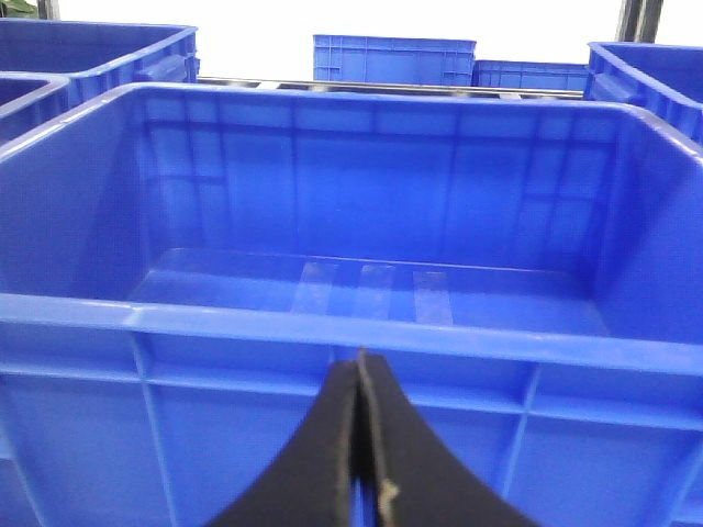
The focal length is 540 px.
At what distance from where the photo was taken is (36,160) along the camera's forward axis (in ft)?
1.10

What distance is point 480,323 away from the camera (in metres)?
0.45

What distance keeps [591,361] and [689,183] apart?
0.758 ft

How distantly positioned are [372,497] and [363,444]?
0.40 inches

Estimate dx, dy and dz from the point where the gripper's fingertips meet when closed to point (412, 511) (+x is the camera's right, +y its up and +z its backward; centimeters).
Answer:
(0.4, 0.2, 5.3)

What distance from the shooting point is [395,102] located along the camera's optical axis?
0.44 metres

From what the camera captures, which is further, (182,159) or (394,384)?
(182,159)

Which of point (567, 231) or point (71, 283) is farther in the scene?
point (567, 231)

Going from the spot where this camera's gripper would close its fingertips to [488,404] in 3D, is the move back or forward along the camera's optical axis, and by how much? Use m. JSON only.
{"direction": "forward", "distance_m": 0.074}

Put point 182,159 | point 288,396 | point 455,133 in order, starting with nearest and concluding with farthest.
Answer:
point 288,396 → point 455,133 → point 182,159

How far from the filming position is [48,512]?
0.25 meters

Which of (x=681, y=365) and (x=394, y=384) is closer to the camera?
(x=394, y=384)

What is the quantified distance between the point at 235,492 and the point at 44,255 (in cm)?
21.0

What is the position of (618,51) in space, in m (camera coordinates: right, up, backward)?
(0.354, 0.262, -0.715)

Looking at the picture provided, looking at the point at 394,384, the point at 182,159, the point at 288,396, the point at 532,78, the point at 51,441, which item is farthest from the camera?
the point at 532,78

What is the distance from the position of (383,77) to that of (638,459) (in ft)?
4.37

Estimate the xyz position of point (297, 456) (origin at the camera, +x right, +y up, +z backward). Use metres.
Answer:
(-0.007, -0.029, -0.077)

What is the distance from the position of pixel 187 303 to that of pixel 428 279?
8.45 inches

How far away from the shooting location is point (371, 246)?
0.51 metres

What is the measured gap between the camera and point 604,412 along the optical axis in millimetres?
189

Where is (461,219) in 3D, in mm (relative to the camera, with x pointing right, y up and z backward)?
(103, 29, -489)

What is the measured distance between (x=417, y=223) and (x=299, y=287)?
12.3 centimetres

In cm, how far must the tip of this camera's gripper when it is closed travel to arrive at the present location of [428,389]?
8.1

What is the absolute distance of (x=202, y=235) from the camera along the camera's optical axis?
522 millimetres

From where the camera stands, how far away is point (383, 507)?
0.07 metres

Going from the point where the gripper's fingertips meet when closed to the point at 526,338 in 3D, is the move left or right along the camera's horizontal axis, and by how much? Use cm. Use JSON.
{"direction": "right", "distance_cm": 5.6}

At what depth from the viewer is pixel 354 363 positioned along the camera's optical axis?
10.9 centimetres
